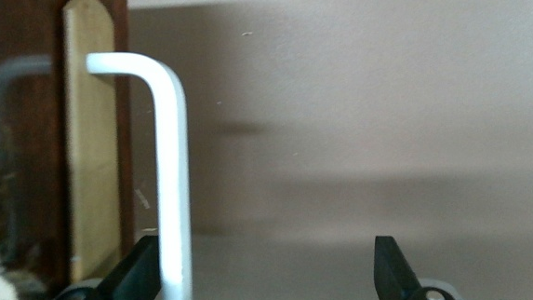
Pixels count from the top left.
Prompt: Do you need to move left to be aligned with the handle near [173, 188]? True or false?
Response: True.

